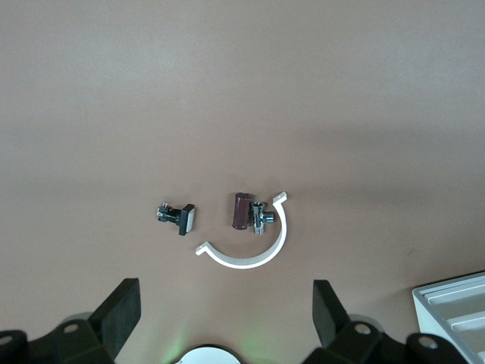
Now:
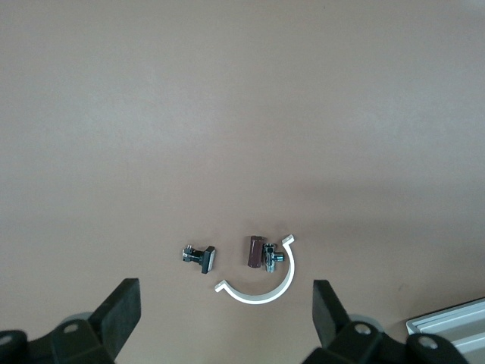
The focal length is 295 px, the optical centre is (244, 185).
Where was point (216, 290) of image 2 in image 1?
[197, 253]
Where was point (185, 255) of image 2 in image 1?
[160, 215]
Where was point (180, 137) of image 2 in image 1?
[146, 71]
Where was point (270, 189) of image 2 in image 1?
[259, 136]
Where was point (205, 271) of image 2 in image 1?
[183, 233]
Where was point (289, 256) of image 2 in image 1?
[280, 217]
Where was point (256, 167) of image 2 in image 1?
[241, 109]
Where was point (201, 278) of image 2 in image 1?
[180, 240]
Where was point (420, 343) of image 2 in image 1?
on the gripper
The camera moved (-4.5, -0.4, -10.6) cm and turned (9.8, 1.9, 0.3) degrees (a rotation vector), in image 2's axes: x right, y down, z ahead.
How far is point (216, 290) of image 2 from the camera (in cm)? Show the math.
Match in image 1: (197, 253)
Lens distortion: small
With the camera's turn undone = (197, 253) rotated by (-9.8, -1.9, -0.3) degrees = (184, 310)
Shift in x = 184 - 216 = -32 px
Pixels from centre = 184 - 244 = -60 px
Depth = (focal length * move right - pixels from centre * move ahead) / shift = (295 * (-4.5) - (-60) * (-10.6)) / (-32) = (-1327.5 - 636) / (-32) = -1963.5 / (-32) = 61.4 cm
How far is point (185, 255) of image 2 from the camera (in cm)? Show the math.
Match in image 1: (160, 215)
Lens distortion: small
With the camera's turn undone = (160, 215) rotated by (-9.8, -1.9, -0.3) degrees = (147, 268)
Shift in x = 147 - 185 = -38 px
Pixels from centre = 147 - 244 = -97 px
Depth = (focal length * move right - pixels from centre * move ahead) / shift = (295 * (-4.5) - (-97) * (-10.6)) / (-38) = (-1327.5 - 1028.2) / (-38) = -2355.7 / (-38) = 62.0 cm
